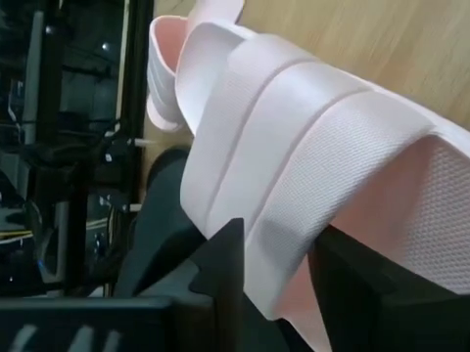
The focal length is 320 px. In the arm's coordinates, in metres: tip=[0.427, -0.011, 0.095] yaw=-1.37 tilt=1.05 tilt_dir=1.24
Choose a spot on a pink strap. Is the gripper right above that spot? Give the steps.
Pink strap: at (292, 117)
Going straight down, the gripper lands at: (279, 229)
Error right in the picture ≈ 0.015 m
Error up in the picture ≈ 0.036 m
Picture right, in the arm's axes = (cos(yaw), sin(yaw)) = (cos(-1.37), sin(-1.37)) = (0.199, -0.980)
Picture up, in the arm's axes = (-sin(yaw), cos(yaw)) = (0.980, 0.199)
Move = error right * picture right + error up * picture up = 0.015 * (0.199, -0.980) + 0.036 * (0.980, 0.199) = (0.038, -0.008) m
New position = tip + move = (0.427, -0.011) + (0.038, -0.008) = (0.465, -0.019) m
Length of the move = sqrt(0.038^2 + (-0.008)^2) = 0.039 m
Lined up (within 0.02 m)? 0.039 >= 0.02, so no
